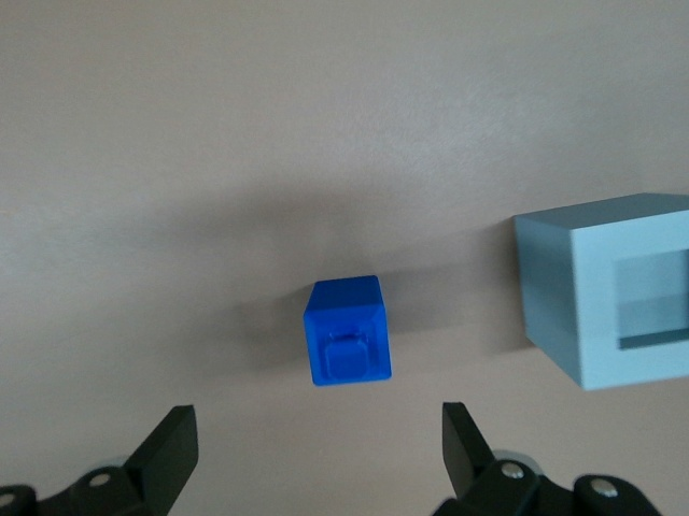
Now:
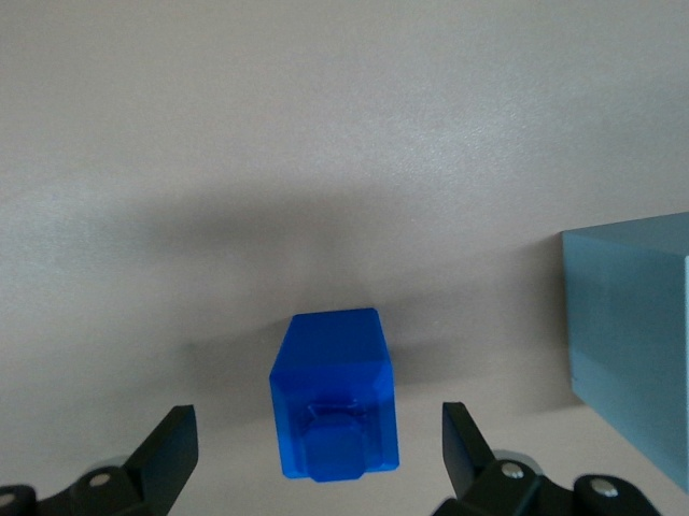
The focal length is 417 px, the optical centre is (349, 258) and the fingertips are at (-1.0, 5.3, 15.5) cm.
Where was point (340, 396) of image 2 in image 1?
[350, 328]
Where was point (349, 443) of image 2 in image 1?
[356, 354]
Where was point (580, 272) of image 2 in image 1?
[526, 246]
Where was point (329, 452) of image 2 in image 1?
[345, 360]
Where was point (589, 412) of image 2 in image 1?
[540, 352]
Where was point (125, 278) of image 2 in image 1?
[192, 257]
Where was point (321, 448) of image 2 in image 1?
[338, 357]
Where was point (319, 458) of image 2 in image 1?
[336, 363]
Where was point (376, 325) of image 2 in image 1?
[376, 285]
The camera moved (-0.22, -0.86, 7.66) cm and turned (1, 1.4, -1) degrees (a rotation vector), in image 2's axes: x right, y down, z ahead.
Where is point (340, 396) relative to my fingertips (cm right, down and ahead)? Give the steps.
Match in image 1: (350, 328)
Lens distortion: small
Without the rotation = (350, 328) rotated by (-1, -1.4, 1) degrees = (339, 335)
Shift in y = 335 - 396 = -61 px
Pixels from centre = 335 - 258 = 77 px
Depth = (focal length * move down - pixels from centre * move ahead) / shift = (417 * (-0.86) - 77 * 7.66) / (-61) = (-358.62 - 589.82) / (-61) = -948.44 / (-61) = 15.5 cm
Right of the camera = (x - centre x) * depth / focal length = (340 - 349) * 15.5 / 417 = -0.3 cm
Down from the camera = (y - centre y) * depth / focal length = (396 - 258) * 15.5 / 417 = 5.1 cm
From the fingertips = (right, down, depth) - fingertips = (-0.3, 5.1, 15.5) - (-1.0, 5.3, 15.5) = (0.7, -0.2, 0.0) cm
Between the fingers? yes
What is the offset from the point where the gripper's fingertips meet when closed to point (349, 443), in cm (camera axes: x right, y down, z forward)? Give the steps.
Match in image 1: (356, 354)
Lens distortion: small
Without the rotation = (356, 354) rotated by (-1, -1.4, 1) degrees = (344, 362)
Shift in y = 362 - 443 = -81 px
Pixels from centre = 362 - 258 = 104 px
Depth = (focal length * move down - pixels from centre * move ahead) / shift = (417 * (-0.86) - 104 * 7.66) / (-81) = (-358.62 - 796.64) / (-81) = -1155.26 / (-81) = 14.3 cm
Right of the camera = (x - centre x) * depth / focal length = (349 - 349) * 14.3 / 417 = 0.0 cm
Down from the camera = (y - centre y) * depth / focal length = (443 - 258) * 14.3 / 417 = 6.3 cm
From the fingertips = (right, down, depth) - fingertips = (0.0, 6.3, 14.3) - (-1.0, 5.3, 15.5) = (1.0, 1.0, -1.2) cm
Between the fingers? yes
